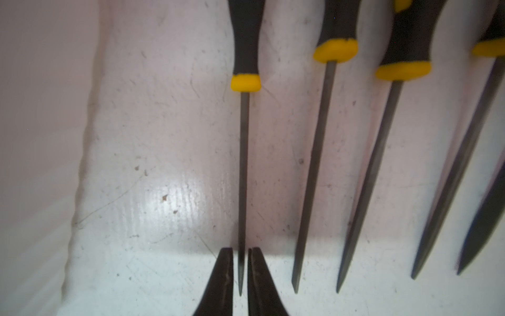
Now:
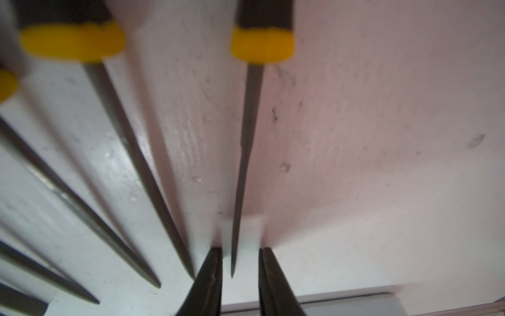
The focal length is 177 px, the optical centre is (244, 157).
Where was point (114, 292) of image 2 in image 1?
[360, 278]
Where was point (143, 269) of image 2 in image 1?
[427, 242]
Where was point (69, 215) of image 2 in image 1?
[416, 164]
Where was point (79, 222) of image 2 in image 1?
[417, 173]
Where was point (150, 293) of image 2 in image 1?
[389, 291]
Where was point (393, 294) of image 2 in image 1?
out of view
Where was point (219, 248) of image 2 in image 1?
on the gripper
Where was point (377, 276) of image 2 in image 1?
out of view
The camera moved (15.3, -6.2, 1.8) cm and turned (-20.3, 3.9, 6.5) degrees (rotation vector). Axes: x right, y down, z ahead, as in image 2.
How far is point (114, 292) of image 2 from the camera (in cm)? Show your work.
Match in image 1: (360, 278)
Lens distortion: small, but non-square pixels can throw off triangulation
Depth ≈ 11.3 cm
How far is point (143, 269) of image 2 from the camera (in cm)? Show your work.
Match in image 1: (427, 242)
Lens distortion: small, but non-square pixels can throw off triangulation
Depth ≈ 9.6 cm
